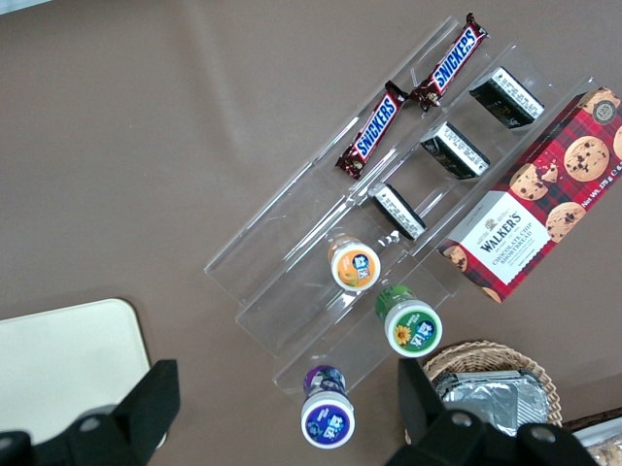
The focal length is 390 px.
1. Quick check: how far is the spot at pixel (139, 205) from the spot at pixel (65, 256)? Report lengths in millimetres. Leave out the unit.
132
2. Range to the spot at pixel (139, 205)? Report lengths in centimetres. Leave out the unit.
57.1
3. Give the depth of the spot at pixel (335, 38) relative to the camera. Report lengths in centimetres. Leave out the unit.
56.0
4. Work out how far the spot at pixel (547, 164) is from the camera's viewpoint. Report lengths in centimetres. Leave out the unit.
41.3
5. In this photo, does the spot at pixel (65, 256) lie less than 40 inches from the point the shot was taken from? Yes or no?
Yes
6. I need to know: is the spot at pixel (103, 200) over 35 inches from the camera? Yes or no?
No
